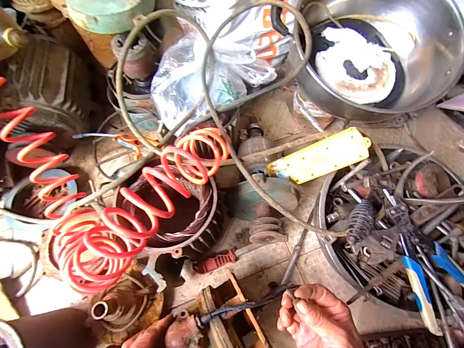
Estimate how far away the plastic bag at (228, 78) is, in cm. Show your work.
Edge pixels: (162, 121), (265, 61)
Physical size ≈ 25.7 cm
Apparent size = √((265 − 162)² + (121 − 61)²) = 119 px
Focal length ≈ 230 px
Distance = focal length × physical size ÷ apparent size = 230 × 25.7 ÷ 119 = 49.7 cm
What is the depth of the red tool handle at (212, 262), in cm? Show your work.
Edge pixels: (193, 270), (236, 254)
Physical size ≈ 10.1 cm
Apparent size = √((236 − 193)² + (270 − 254)²) = 46 px
Distance = focal length × physical size ÷ apparent size = 230 × 10.1 ÷ 46 = 50.5 cm
